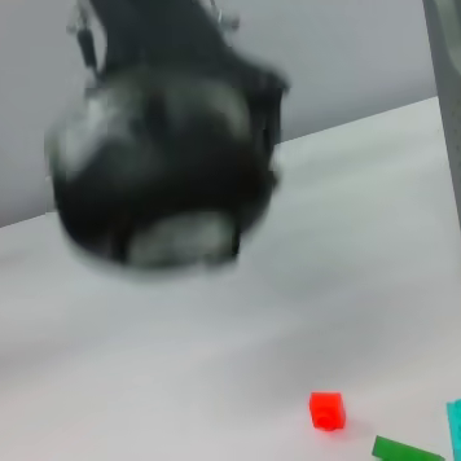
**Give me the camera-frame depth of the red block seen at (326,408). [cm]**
Approximately 40.2 cm.

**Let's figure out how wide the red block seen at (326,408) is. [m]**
Maybe 0.017 m.

